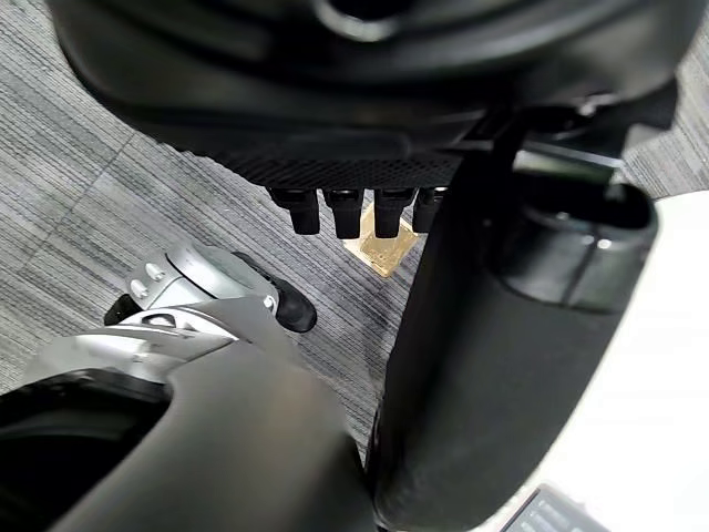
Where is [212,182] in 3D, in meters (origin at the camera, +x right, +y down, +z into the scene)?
(-0.274, -0.169, 0.582)

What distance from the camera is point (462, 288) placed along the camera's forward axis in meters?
0.047

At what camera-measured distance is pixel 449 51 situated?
41 mm

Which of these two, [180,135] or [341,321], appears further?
[341,321]

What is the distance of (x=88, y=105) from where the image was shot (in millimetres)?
530

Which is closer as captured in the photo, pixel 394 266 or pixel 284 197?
pixel 284 197

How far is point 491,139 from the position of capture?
0.165ft

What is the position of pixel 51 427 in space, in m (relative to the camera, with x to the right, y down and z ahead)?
(-0.059, 0.027, 0.062)

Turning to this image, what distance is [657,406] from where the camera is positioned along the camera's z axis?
1.304ft

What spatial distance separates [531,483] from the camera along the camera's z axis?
1.194 feet

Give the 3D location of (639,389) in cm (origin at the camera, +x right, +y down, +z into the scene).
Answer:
(30.7, 12.4, 38.7)

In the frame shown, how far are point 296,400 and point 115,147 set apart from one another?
638 mm

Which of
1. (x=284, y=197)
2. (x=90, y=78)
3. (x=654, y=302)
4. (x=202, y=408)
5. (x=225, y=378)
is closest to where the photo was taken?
(x=90, y=78)

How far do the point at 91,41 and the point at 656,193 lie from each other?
42.91 inches

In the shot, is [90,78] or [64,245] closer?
[90,78]

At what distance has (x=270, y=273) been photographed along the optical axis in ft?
2.036

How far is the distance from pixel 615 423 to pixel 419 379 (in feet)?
1.466

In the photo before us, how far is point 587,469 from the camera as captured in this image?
383mm

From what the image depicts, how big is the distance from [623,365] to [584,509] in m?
0.174

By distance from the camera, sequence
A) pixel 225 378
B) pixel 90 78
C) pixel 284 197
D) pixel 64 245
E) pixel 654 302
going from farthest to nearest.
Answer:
pixel 64 245 > pixel 654 302 > pixel 284 197 > pixel 225 378 > pixel 90 78

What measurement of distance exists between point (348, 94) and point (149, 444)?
67mm

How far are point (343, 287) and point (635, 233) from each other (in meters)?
0.626

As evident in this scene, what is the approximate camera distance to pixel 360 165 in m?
0.076
